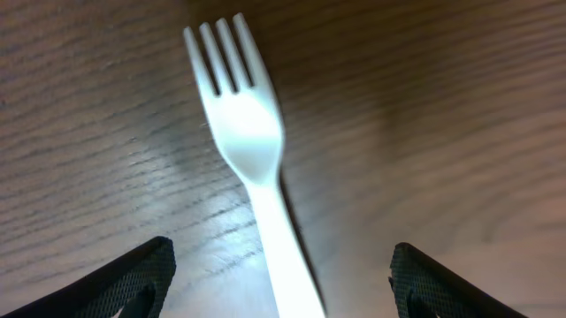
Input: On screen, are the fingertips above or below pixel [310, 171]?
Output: Below.
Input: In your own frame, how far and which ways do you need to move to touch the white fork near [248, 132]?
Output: Left 0.5 inches, then up 1.3 inches, then forward 1.2 inches.
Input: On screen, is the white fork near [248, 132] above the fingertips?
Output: Yes.
